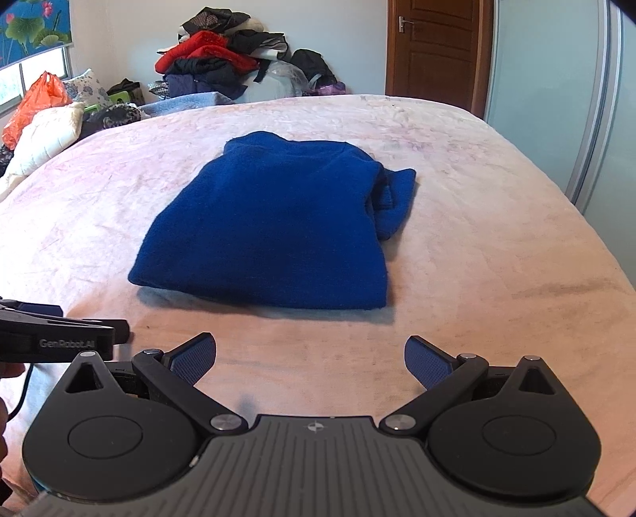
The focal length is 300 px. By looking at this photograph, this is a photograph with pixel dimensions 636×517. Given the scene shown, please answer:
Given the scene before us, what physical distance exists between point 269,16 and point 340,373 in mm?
2603

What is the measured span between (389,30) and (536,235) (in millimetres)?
2356

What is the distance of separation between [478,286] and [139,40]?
126.34 inches

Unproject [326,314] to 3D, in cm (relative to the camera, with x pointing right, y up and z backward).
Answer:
(0.8, -3.4, -20.6)

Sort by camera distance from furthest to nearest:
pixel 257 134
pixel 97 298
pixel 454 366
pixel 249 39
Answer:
pixel 249 39
pixel 257 134
pixel 97 298
pixel 454 366

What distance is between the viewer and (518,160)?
0.411m

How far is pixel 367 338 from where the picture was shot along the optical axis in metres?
0.190

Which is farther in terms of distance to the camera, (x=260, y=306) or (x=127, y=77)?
(x=127, y=77)

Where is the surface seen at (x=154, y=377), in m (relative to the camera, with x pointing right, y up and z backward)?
(-0.045, -0.031, -0.070)

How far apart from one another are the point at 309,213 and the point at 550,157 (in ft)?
3.051

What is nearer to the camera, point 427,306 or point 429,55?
point 427,306

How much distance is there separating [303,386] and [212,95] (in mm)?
1104

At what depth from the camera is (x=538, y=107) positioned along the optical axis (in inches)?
27.38

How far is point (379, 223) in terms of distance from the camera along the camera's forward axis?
0.853 feet

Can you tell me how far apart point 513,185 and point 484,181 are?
0.171 feet

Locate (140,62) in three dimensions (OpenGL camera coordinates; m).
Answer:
(-1.669, 1.941, -1.957)

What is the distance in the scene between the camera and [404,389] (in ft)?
0.530

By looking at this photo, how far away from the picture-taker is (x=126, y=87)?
201.2cm

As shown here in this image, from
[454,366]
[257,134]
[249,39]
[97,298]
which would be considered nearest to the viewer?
[454,366]

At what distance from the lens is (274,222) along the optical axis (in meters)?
0.237

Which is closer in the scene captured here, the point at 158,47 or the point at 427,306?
the point at 427,306

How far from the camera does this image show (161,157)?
1.512 ft

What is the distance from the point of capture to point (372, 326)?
0.647ft
